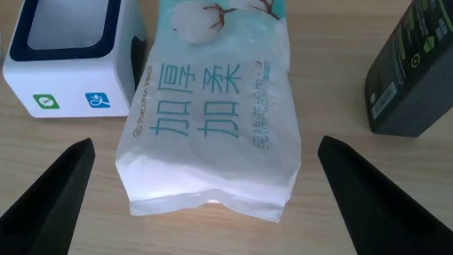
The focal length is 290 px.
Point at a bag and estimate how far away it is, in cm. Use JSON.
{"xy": [209, 150], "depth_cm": 16.9}
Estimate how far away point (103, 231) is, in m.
0.222
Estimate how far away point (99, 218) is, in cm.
22.6
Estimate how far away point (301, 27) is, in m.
0.299
